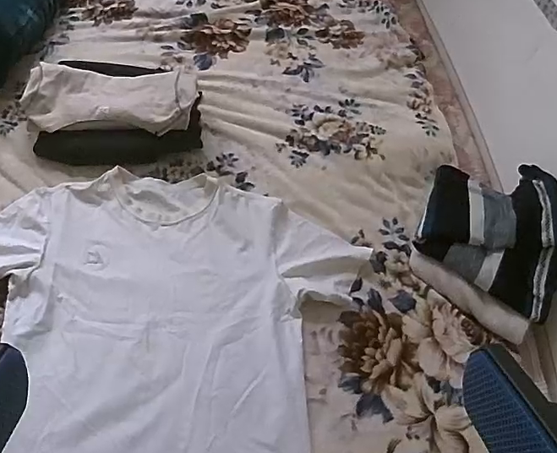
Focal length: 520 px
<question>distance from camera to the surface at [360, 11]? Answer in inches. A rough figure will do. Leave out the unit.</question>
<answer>55</answer>
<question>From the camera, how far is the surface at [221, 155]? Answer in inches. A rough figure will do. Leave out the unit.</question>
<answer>40</answer>
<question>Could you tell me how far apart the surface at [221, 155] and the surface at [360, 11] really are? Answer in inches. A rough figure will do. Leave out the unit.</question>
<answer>28</answer>
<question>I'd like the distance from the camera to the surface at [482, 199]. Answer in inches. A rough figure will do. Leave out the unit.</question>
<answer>39</answer>
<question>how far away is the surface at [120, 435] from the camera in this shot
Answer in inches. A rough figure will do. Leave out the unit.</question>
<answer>27</answer>
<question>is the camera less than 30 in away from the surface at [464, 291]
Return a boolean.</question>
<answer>False</answer>
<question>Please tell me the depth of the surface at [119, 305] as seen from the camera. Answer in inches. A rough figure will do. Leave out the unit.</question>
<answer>32</answer>
